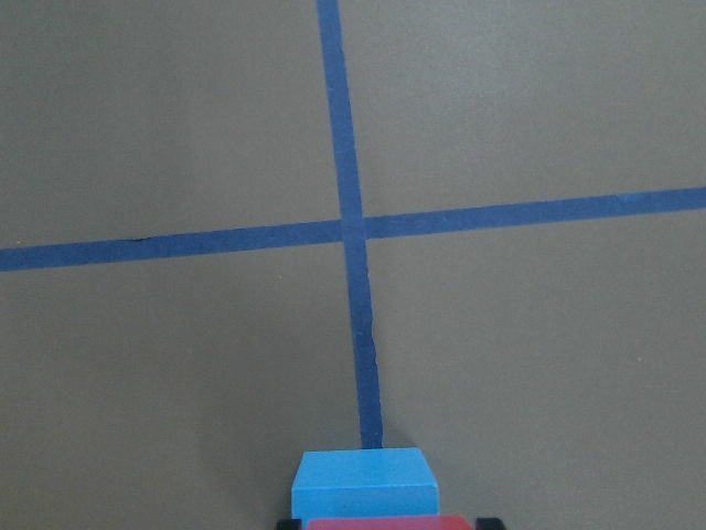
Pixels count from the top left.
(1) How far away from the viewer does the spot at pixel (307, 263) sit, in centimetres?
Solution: 23cm
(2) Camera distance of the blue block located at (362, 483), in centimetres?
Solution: 18cm
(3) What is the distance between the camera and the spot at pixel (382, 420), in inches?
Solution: 9in
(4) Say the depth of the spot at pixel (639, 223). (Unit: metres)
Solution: 0.23m
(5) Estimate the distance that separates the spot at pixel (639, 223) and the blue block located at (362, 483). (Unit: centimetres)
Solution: 16cm
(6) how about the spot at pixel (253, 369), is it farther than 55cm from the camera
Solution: Nope
